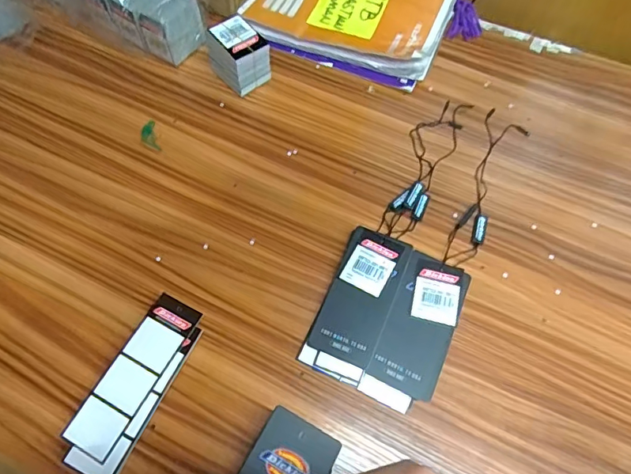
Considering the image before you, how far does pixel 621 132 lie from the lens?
0.477m

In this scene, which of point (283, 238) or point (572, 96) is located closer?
point (283, 238)

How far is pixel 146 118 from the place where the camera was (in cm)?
47.0

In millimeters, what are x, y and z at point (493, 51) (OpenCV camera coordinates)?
(187, -195, 525)

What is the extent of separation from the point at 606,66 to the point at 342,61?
27.1cm

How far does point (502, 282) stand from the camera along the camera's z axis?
40.2 centimetres

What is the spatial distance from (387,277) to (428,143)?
15.0 cm

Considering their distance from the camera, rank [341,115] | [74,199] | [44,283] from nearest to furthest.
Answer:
[44,283] < [74,199] < [341,115]

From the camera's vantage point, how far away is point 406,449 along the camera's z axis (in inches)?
13.45

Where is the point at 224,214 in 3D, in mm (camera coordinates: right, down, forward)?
(-81, -20, 427)

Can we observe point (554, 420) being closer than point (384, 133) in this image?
Yes

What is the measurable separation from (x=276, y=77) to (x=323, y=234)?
0.186 meters

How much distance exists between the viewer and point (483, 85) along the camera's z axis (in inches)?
19.77

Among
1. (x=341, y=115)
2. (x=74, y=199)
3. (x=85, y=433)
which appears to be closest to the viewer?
(x=85, y=433)

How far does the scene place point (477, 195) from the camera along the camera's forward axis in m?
0.438

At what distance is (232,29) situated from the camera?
0.462 metres

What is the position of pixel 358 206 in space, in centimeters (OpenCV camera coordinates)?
(3.8, -2.7, 43.1)

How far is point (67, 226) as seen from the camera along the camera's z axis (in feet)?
1.370

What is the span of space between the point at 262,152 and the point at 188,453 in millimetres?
264

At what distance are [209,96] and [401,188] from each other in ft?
0.706

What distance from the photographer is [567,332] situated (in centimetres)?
38.5

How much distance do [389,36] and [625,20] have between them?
23.5cm
